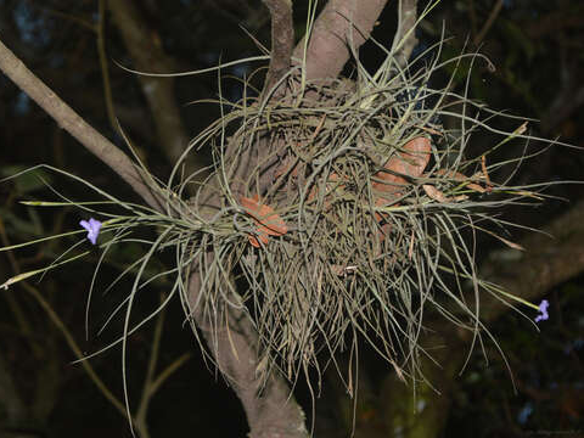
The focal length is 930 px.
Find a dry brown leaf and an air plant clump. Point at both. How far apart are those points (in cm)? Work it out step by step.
Dry brown leaf: pixel (263, 220), depth: about 68.4 cm
Air plant clump: pixel (326, 215), depth: about 70.2 cm
Difference across the image: about 4.8 cm
Depth difference = 70.2 - 68.4 = 1.8 cm
Straight-line distance = sqrt(difference across the image^2 + depth difference^2) = sqrt(4.8^2 + 1.8^2) = 5.1 cm
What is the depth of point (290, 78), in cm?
70.5
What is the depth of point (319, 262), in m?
0.710
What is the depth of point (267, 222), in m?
0.686
